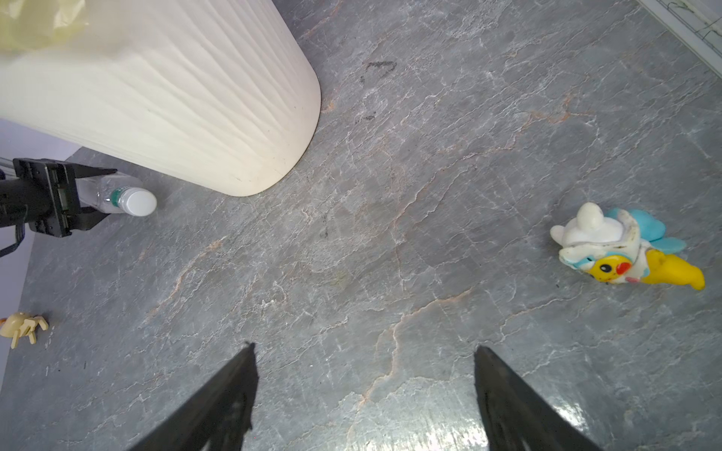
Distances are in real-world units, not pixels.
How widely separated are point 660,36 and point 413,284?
0.960ft

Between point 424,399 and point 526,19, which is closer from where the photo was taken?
point 424,399

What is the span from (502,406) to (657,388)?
186 millimetres

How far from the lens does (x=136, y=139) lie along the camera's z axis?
8.27 inches

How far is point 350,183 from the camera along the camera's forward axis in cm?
29.6

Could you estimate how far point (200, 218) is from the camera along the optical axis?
0.38 meters

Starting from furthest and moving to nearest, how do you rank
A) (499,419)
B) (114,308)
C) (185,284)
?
(114,308) → (185,284) → (499,419)

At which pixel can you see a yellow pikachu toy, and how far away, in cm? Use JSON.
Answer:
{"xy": [625, 254], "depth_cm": 15.6}

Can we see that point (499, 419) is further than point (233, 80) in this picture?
No

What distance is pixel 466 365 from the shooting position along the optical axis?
0.687 feet

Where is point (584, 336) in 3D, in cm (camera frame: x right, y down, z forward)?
(16.1, 8.3, 18.6)

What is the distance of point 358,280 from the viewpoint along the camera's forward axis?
0.862 ft

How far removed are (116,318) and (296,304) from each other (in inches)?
13.58

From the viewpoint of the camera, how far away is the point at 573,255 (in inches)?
6.73

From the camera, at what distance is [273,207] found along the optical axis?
33.1cm

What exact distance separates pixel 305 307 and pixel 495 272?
19.4 cm

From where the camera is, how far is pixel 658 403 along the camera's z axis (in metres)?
0.17

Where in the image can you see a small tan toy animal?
[23,328]

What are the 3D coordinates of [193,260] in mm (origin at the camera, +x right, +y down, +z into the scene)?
(-248, 59, 365)
